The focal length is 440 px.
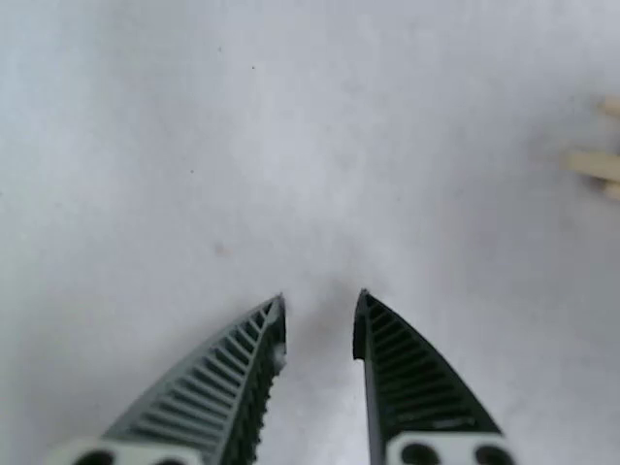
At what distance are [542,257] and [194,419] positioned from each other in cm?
11.4

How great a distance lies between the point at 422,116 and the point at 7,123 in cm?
16.9

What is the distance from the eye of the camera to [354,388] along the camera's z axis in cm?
15.0

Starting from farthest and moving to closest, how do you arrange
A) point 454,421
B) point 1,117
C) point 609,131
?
point 1,117
point 609,131
point 454,421

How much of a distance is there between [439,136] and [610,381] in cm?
9.3

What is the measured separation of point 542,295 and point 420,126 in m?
0.07

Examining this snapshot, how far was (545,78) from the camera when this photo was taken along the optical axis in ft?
0.46

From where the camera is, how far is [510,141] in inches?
5.56

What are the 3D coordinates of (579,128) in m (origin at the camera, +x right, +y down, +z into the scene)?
(0.084, -0.032, 0.137)

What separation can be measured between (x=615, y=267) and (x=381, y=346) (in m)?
0.08

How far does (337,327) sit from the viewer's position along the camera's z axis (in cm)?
15.2

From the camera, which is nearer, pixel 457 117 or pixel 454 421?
pixel 454 421

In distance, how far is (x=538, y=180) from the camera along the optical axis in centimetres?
13.9

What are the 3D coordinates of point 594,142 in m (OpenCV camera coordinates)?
(0.087, -0.028, 0.135)

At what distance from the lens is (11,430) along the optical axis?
17.9cm

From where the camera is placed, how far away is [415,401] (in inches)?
3.42

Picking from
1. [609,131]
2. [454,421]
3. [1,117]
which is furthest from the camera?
[1,117]

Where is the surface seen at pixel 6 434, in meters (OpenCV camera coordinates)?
(-0.125, 0.083, 0.179)

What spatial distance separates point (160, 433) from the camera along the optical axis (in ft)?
0.26

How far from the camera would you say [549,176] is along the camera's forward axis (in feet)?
0.46

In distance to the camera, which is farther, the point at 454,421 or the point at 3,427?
the point at 3,427

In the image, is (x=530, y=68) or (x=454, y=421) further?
(x=530, y=68)

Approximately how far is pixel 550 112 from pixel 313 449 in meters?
0.14
